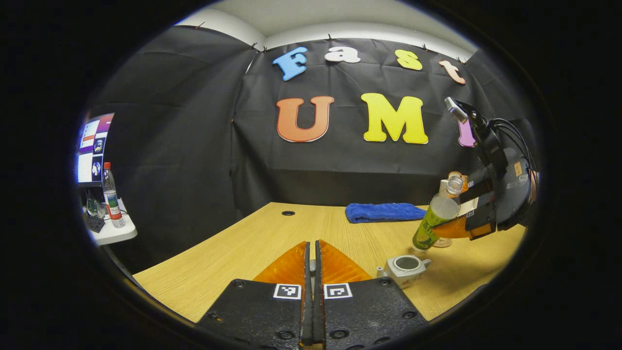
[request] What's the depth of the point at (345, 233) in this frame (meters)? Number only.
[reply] 0.410
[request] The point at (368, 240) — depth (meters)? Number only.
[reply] 0.353
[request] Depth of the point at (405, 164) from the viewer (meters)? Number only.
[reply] 0.611
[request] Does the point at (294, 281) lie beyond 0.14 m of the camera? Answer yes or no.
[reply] No
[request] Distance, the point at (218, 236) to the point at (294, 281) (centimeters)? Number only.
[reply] 35.2
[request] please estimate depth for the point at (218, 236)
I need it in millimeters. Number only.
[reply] 322
